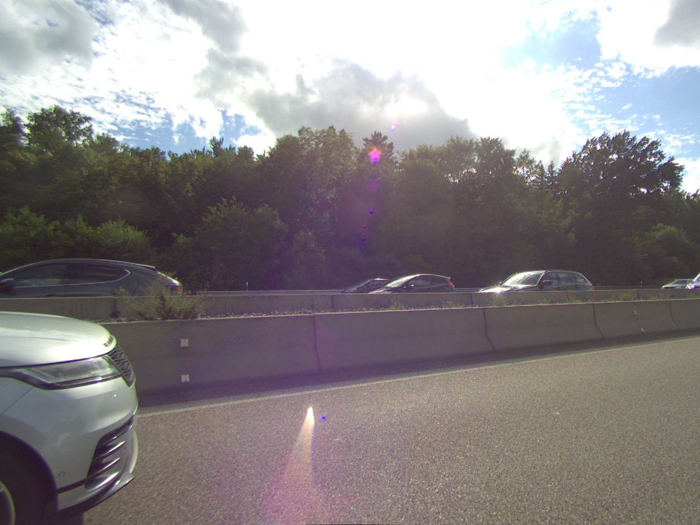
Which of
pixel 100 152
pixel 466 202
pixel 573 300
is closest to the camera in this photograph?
pixel 573 300

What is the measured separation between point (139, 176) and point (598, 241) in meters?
65.3

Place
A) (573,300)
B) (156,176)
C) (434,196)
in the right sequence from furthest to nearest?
(434,196), (156,176), (573,300)

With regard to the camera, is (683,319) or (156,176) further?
(156,176)

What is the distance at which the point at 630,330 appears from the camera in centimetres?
1024

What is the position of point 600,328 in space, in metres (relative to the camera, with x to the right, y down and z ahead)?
(5.70, 1.45, 9.73)

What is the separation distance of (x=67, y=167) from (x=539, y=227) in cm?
6237

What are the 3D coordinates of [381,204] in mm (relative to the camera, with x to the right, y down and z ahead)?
(3634, -6363, 49694)

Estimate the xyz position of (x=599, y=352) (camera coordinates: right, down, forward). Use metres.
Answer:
(4.57, 1.58, 7.82)

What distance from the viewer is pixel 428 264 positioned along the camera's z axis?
4324cm

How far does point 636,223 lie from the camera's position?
6743 cm

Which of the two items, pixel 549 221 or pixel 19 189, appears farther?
pixel 549 221

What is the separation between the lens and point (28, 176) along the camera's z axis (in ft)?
123

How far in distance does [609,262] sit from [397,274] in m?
46.9

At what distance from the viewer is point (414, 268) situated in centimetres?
4265

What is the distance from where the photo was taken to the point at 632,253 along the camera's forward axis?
7891cm

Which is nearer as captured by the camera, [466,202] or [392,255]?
[392,255]

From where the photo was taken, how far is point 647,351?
26.2ft

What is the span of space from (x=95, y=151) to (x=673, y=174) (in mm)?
74737

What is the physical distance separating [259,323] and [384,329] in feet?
6.79

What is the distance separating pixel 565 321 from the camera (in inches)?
365

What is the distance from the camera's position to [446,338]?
24.7 feet

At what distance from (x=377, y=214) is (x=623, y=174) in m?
38.9
